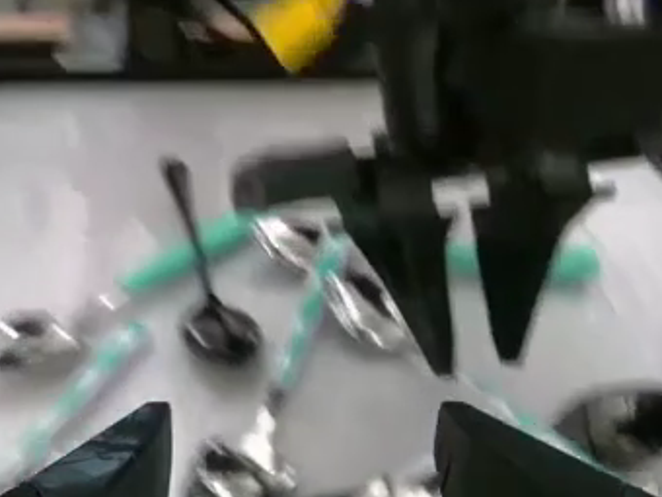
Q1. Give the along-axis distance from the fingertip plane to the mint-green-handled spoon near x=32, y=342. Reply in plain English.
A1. In the pointing direction, the distance still to close between the jaws and the mint-green-handled spoon near x=32, y=342 is 0.172 metres.

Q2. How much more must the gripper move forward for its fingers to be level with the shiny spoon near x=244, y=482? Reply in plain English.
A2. Looking down the gripper's axis, the fingertips are behind the shiny spoon near x=244, y=482 by 0.123 metres.

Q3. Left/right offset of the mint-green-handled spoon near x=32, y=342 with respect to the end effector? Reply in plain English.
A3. To line the gripper up with the mint-green-handled spoon near x=32, y=342, it needs to move 0.107 metres left.

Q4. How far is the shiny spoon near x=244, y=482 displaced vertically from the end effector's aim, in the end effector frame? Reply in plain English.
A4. Measured in the wrist cam image, the shiny spoon near x=244, y=482's vertical distance from the end effector's aim line is 0.090 metres down.

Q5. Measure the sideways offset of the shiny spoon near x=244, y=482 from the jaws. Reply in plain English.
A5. To line the gripper up with the shiny spoon near x=244, y=482, it needs to move 0.010 metres left.

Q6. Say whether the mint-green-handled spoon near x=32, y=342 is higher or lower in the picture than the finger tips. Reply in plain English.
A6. In the picture, the mint-green-handled spoon near x=32, y=342 appears higher than the finger tips.

